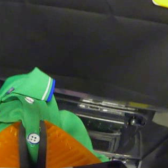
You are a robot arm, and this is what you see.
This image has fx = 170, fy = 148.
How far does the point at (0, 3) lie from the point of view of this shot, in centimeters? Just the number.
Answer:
53.5
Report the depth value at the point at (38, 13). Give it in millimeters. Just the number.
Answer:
572
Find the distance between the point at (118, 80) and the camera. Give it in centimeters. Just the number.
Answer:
79.5
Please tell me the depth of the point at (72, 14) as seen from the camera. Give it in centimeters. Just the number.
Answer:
57.6
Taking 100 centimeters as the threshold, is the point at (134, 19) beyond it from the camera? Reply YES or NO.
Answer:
NO
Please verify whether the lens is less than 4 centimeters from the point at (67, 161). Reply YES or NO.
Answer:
NO
